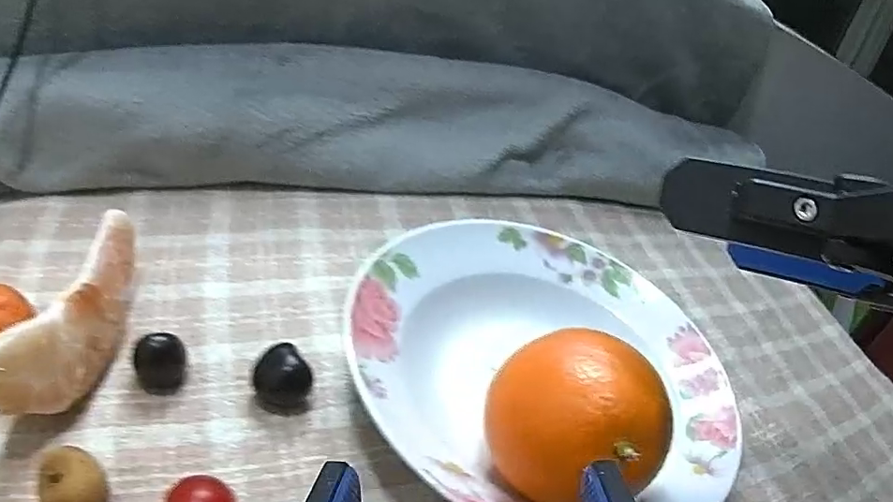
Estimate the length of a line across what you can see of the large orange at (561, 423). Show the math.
Real span: about 5.9 cm
Opposite edges: (490, 451), (662, 384)
Apparent span = sqrt((662 - 490)^2 + (451 - 384)^2) = 185 px
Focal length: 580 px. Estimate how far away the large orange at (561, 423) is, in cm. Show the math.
Distance = focal length * real span / apparent span = 580 * 5.9 / 185 = 18.5 cm
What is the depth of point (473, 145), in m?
0.359
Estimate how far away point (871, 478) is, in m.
0.290
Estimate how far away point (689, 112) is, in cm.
46.6
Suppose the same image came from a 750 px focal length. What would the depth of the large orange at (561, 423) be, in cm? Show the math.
Distance = focal length * real span / apparent span = 750 * 5.9 / 185 = 23.9 cm
